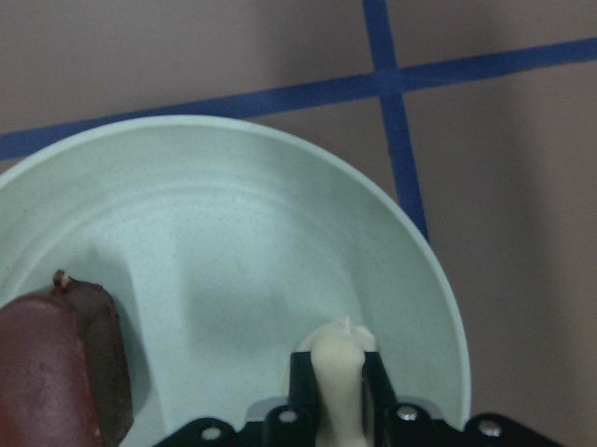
Prompt: What's the camera's distance to the surface at (x=391, y=428), in mm?
Response: 108mm

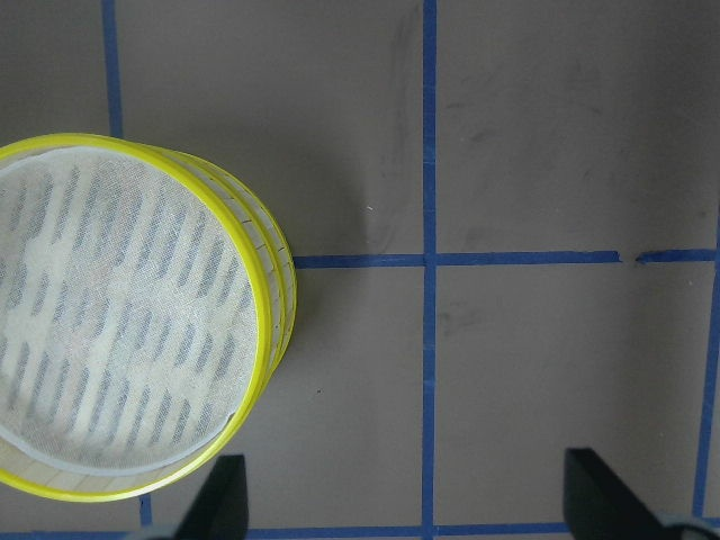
Prompt: What's the camera's distance to the surface at (x=191, y=291), in mm?
Response: 333mm

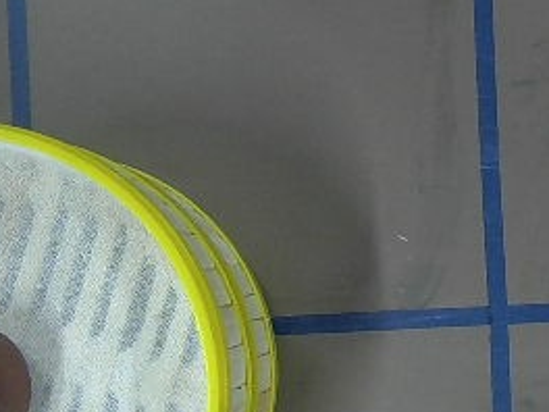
Prompt: What's the camera's distance to the surface at (x=50, y=400), in mm?
Response: 429mm

